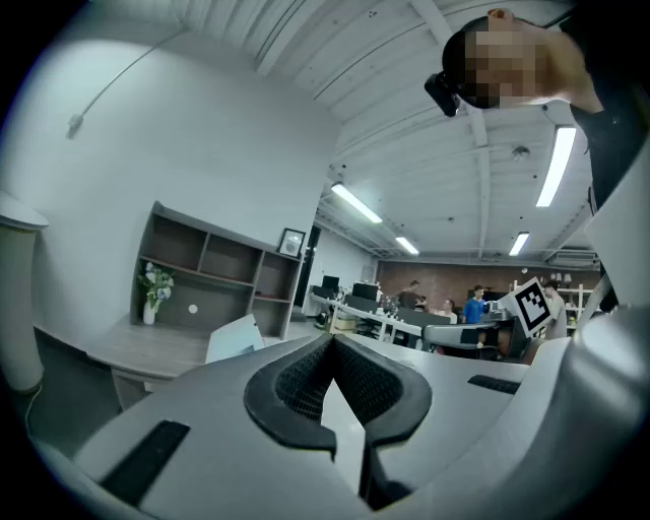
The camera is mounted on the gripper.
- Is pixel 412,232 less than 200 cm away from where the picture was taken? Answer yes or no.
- No
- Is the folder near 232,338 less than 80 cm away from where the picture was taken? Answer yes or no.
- Yes
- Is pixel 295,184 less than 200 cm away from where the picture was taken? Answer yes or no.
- Yes
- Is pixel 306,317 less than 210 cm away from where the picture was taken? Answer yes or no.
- No
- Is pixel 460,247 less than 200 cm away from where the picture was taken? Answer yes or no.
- No
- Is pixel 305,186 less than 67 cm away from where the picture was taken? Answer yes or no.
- No
